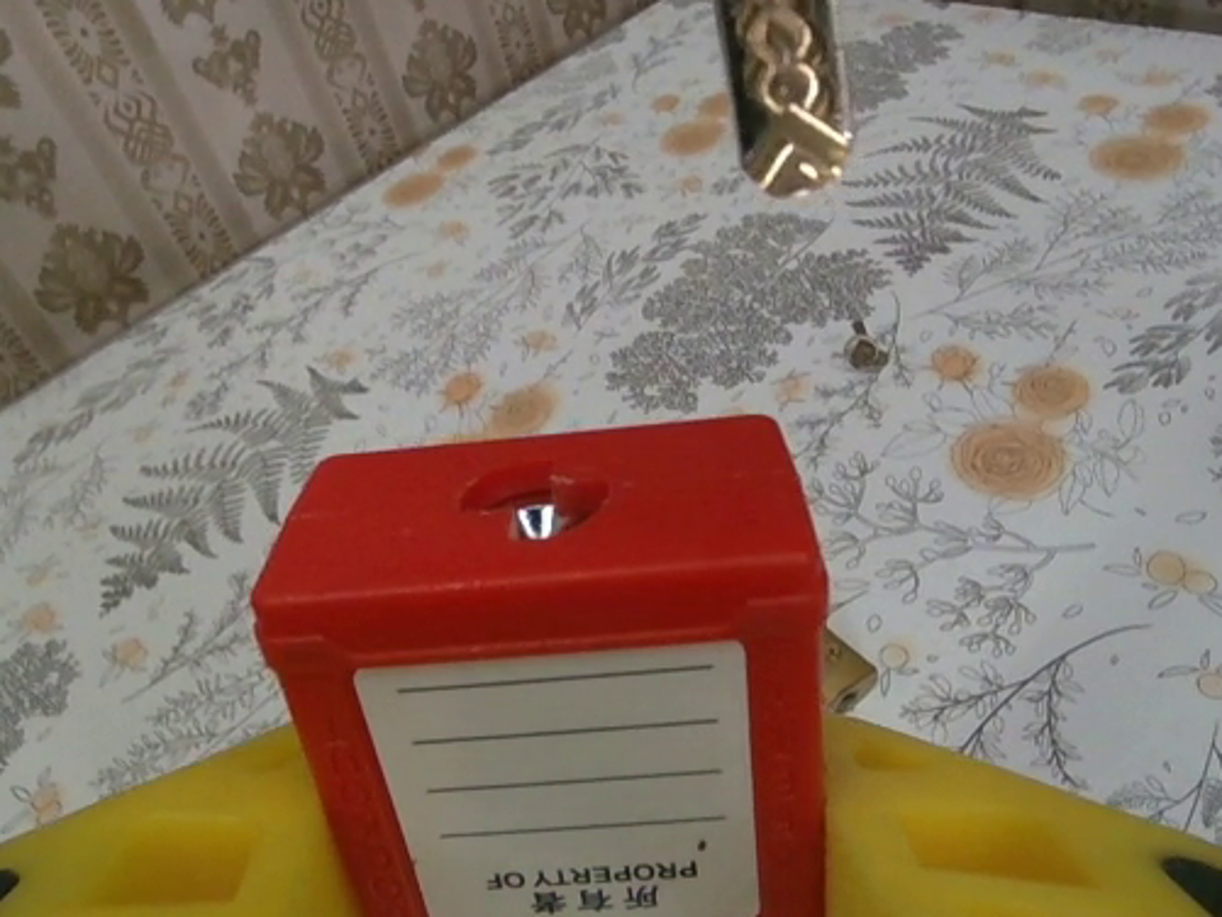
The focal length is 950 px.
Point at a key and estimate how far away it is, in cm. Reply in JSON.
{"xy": [786, 120], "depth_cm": 5.9}
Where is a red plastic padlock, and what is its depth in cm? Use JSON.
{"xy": [550, 684], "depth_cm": 6.6}
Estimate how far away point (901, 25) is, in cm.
62.7
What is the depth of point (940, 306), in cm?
42.2
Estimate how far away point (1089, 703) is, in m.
0.282
